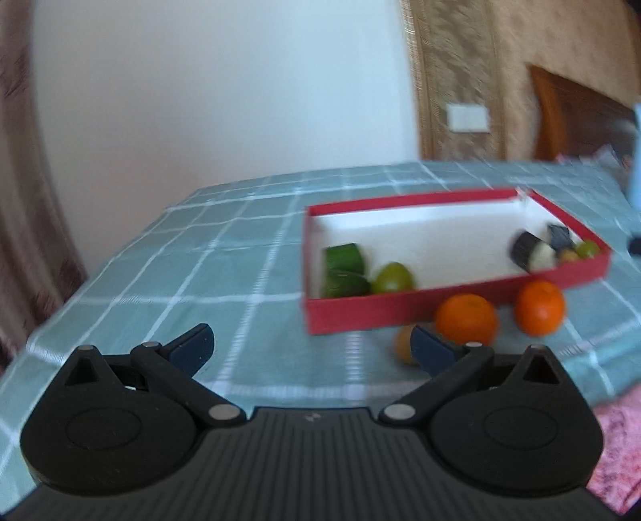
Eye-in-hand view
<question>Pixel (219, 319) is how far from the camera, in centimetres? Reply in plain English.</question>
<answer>Measured from the camera, pixel (219, 319) is 24.7 cm away.</answer>
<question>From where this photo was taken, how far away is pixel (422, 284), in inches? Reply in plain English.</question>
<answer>The camera sees pixel (422, 284) at a depth of 9.7 in.</answer>
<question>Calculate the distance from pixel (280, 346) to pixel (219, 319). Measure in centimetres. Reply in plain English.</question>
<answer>The 3D distance between pixel (280, 346) and pixel (219, 319) comes to 6.9 cm.</answer>
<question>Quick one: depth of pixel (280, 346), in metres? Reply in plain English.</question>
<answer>The camera is separated from pixel (280, 346) by 0.212 m.</answer>
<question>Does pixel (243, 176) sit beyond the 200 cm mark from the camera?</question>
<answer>No</answer>
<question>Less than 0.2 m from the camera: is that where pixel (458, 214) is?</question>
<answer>No</answer>
